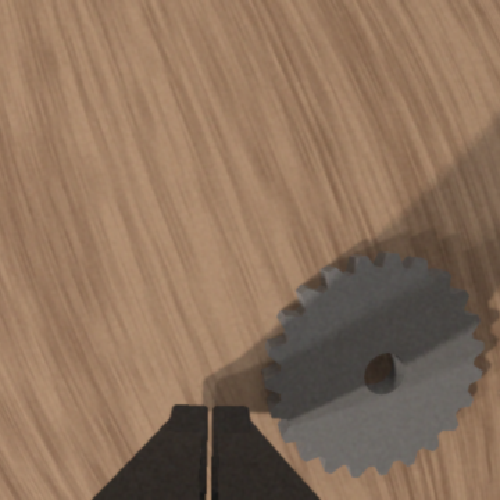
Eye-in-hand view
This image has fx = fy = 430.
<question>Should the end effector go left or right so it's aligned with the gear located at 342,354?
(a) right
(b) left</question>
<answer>a</answer>
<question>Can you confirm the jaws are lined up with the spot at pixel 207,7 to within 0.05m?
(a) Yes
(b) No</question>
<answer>b</answer>
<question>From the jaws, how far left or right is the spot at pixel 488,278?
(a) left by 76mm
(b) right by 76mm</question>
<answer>b</answer>
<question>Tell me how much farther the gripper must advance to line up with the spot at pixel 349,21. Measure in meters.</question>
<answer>0.008m</answer>
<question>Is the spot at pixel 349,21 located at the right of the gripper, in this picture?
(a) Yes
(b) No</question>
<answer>a</answer>
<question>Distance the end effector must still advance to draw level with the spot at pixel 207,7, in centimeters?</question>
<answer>0.8cm</answer>
